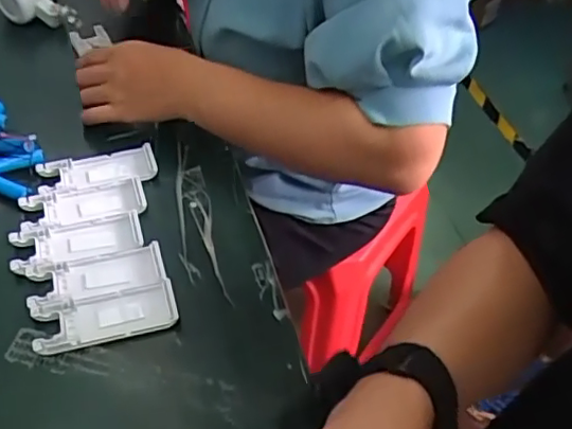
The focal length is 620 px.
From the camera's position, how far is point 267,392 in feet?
1.399

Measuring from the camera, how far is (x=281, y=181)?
2.411 ft

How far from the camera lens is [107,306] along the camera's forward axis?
18.29 inches

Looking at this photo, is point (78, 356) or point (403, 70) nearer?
point (78, 356)

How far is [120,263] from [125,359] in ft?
0.278

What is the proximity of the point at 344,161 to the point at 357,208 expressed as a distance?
27.2 cm

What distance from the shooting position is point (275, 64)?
0.614m

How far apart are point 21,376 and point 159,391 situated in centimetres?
10.0

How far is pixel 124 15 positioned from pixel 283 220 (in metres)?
0.305

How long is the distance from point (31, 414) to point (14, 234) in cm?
15.8

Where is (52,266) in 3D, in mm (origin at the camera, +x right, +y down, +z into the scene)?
(-186, 41, 478)

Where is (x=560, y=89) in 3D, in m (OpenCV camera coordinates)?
(0.845, -0.385, 1.974)

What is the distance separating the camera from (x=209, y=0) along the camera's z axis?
25.40 inches

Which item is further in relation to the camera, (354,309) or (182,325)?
(354,309)

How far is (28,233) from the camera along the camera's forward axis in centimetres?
49.9

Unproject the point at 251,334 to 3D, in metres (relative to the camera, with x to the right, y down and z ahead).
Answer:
(-0.026, 0.091, 0.468)

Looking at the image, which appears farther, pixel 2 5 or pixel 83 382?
pixel 2 5

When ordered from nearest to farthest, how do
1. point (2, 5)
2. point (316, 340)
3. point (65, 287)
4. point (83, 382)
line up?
point (83, 382), point (65, 287), point (2, 5), point (316, 340)

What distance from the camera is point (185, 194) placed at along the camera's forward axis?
1.815ft

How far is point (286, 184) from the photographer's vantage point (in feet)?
2.413

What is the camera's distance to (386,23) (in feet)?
1.554

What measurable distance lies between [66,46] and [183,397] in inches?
18.50

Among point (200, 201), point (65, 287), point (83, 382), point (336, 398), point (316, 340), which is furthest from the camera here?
point (316, 340)
